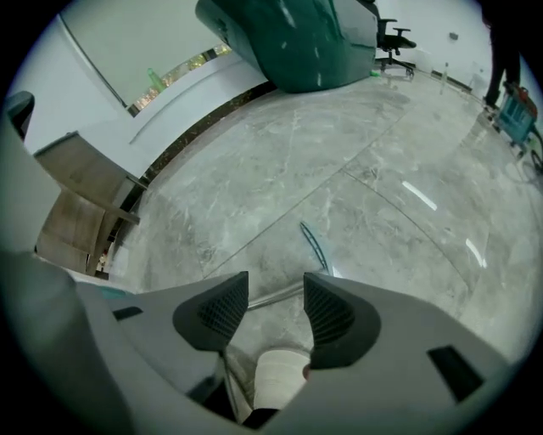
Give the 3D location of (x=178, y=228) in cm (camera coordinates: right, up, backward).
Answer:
(-32.1, -5.0, -38.5)

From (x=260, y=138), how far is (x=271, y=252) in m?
0.439

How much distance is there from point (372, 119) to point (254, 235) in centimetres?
57.0

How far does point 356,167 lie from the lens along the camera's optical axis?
0.269 metres

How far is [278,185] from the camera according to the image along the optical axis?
319 millimetres

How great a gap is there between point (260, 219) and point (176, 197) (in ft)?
1.523

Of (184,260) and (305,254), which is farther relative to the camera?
(184,260)

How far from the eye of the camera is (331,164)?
11.69 inches

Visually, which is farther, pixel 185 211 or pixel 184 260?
pixel 185 211

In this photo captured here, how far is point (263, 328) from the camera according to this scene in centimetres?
18.0

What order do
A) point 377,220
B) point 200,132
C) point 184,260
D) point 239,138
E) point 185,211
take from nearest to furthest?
point 377,220 < point 184,260 < point 185,211 < point 239,138 < point 200,132

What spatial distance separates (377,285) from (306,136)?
1.452ft

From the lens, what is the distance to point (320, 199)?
0.869 ft

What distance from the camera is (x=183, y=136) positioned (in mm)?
793

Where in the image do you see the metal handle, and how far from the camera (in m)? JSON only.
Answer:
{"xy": [280, 293], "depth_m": 0.202}

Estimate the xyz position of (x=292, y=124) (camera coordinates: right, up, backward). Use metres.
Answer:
(0.083, 0.360, -0.448)

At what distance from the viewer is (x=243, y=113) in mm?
736

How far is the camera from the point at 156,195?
0.625 meters
